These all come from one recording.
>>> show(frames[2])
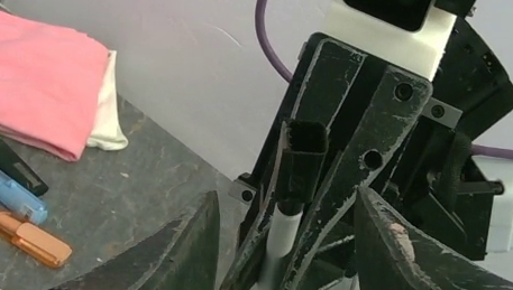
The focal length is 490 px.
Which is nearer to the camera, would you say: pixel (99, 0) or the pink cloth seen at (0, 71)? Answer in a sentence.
It looks like the pink cloth seen at (0, 71) is nearer.

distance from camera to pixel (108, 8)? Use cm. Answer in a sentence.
It's 75.8cm away.

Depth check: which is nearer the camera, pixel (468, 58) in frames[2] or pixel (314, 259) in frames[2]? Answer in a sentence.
Pretty sure it's pixel (314, 259) in frames[2].

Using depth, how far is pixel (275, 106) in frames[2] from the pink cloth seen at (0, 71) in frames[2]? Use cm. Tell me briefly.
About 35.3cm.

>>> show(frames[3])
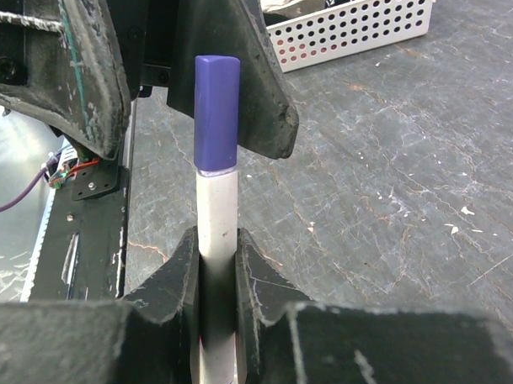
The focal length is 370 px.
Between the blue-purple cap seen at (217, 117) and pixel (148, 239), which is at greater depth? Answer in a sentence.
Pixel (148, 239) is the farther one.

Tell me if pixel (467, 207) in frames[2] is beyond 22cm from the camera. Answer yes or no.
Yes

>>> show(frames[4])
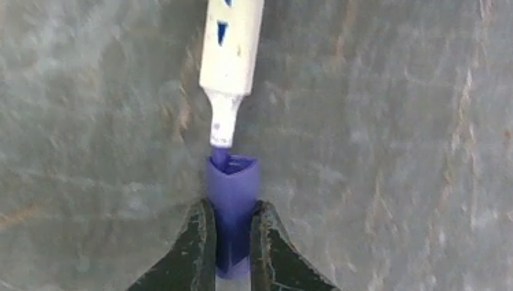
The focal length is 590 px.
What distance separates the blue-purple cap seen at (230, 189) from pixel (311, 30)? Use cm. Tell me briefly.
Just about 4.7cm.

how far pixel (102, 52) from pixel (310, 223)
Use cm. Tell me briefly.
About 7.6cm, straight-line.

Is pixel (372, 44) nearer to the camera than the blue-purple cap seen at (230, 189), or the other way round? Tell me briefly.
Looks like the blue-purple cap seen at (230, 189).

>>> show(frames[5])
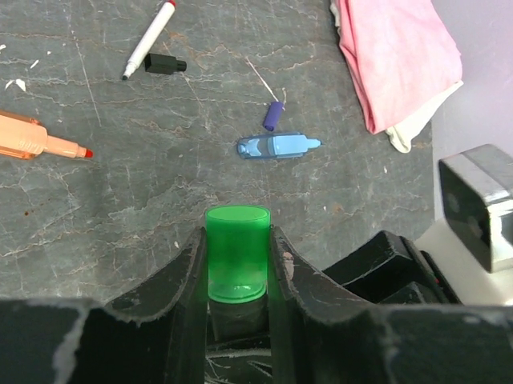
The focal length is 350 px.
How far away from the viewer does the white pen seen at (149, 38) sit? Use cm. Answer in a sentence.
I'd estimate 27.3cm.

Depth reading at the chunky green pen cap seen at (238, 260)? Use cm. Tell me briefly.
Depth: 13.9cm.

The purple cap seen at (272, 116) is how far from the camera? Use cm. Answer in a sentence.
It's about 35.6cm away.

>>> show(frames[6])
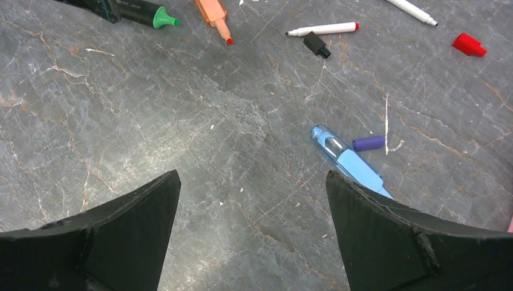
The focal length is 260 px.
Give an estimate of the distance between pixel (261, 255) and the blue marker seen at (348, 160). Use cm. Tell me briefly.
Around 12.5cm.

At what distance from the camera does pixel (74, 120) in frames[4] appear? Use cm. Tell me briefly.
13.4cm or so.

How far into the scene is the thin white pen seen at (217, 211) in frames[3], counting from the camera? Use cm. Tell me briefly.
Estimated at 10.6cm.

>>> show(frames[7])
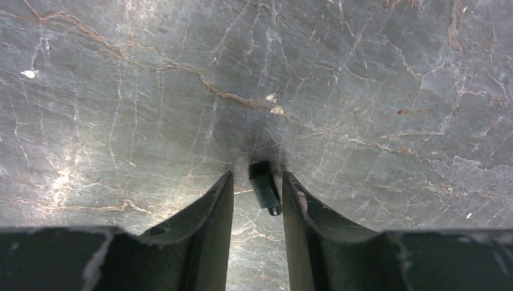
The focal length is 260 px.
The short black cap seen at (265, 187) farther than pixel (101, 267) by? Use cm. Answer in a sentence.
It's 11.3cm farther away.

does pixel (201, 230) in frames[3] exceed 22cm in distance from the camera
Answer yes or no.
No

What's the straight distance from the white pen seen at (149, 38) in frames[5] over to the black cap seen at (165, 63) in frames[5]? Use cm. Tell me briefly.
~2.3cm

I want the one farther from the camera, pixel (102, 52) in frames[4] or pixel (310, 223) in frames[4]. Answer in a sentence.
It's pixel (310, 223) in frames[4].

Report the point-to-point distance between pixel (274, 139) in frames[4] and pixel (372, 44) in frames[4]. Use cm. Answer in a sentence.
I get 3.7cm.

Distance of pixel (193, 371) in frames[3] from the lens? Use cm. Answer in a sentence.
The camera is 8.6cm from pixel (193, 371) in frames[3].

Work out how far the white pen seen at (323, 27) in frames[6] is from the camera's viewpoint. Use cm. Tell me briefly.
29.8cm or so.

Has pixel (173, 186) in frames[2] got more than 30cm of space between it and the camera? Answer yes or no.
Yes

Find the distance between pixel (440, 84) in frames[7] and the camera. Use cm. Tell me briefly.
12.9cm.

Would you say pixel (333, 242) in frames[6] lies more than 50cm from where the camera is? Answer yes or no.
No

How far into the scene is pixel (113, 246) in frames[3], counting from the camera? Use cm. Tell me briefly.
42.2cm or so.

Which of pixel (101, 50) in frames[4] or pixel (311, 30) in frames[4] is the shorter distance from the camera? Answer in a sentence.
It looks like pixel (101, 50) in frames[4] is nearer.

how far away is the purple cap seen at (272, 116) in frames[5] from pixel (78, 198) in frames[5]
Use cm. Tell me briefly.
roughly 20.0cm

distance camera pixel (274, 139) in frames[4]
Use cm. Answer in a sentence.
It's about 15.7cm away.

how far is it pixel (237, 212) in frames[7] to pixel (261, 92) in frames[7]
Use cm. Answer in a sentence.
My estimate is 8.0cm.

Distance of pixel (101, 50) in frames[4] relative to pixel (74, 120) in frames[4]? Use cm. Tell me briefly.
Close to 1.7cm.

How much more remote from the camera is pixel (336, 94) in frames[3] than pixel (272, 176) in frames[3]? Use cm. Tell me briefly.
Around 7.0cm deeper.

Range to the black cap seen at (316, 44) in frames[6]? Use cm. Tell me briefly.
Maybe 29.2cm.

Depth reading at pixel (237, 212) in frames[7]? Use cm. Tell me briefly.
About 16.6cm from the camera.

